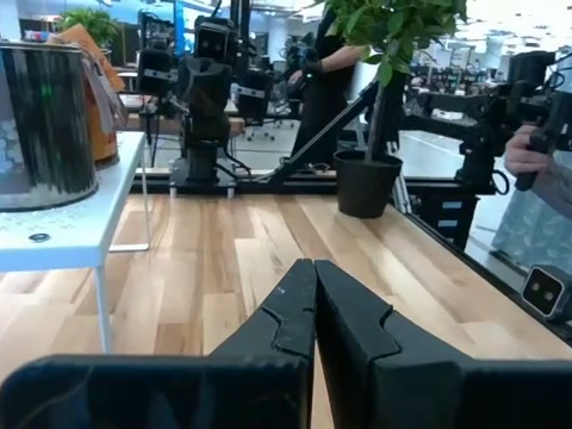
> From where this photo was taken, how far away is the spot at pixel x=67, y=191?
The spot at pixel x=67, y=191 sits about 22.8 cm away.
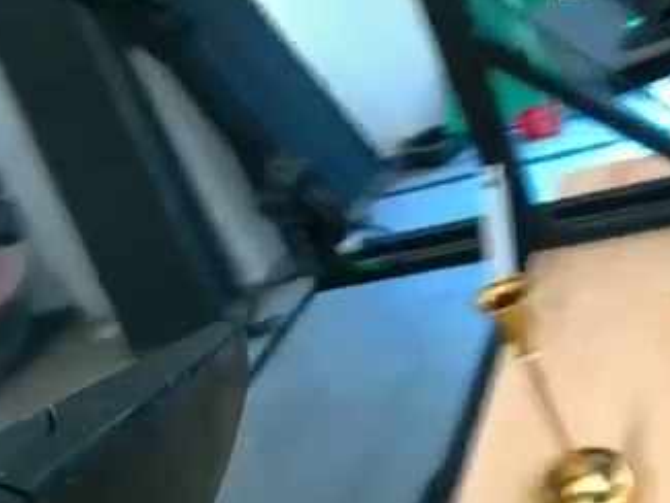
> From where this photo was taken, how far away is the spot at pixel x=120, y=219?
The spot at pixel x=120, y=219 sits about 269.8 cm away.
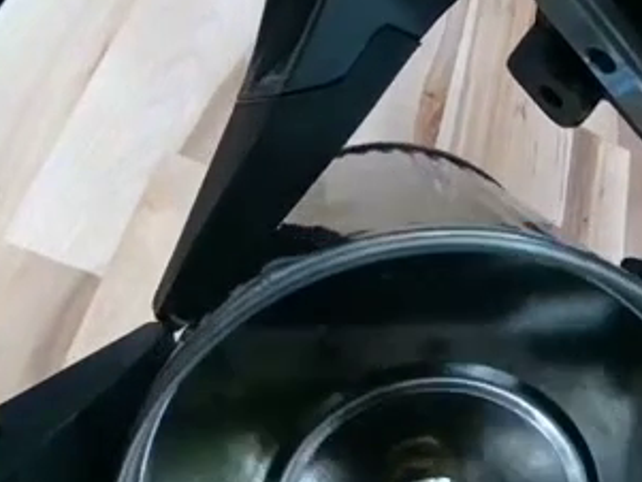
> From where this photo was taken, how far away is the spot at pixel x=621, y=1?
The spot at pixel x=621, y=1 sits about 10.9 cm away.
